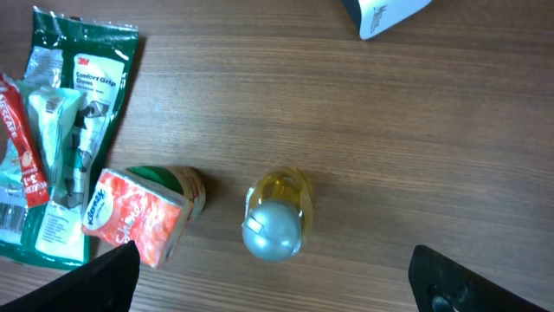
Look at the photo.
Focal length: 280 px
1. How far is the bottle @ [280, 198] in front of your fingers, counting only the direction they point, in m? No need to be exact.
0.07 m in the pointing direction.
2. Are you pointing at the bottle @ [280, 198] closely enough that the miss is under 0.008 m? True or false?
false
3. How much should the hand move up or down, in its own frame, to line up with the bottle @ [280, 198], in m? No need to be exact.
Move the gripper 0.02 m down.
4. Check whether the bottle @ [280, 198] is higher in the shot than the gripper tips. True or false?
True.
